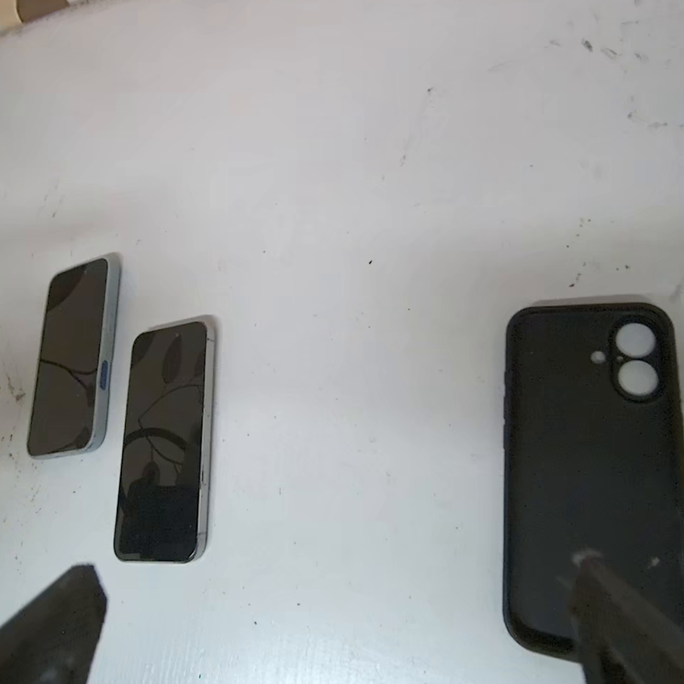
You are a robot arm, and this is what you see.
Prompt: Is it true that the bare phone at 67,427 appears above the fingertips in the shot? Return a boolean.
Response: True.

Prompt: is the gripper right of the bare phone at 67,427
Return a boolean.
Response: true

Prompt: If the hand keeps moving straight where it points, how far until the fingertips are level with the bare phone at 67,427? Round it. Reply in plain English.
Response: Counting only the direction the gripper points, the bare phone at 67,427 is ahead of the jaw tips by 23 centimetres.

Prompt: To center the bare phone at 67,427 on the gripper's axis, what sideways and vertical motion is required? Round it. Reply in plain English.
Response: To line the gripper up with the bare phone at 67,427 in its own frame, it should move 20 centimetres left and 14 centimetres down.

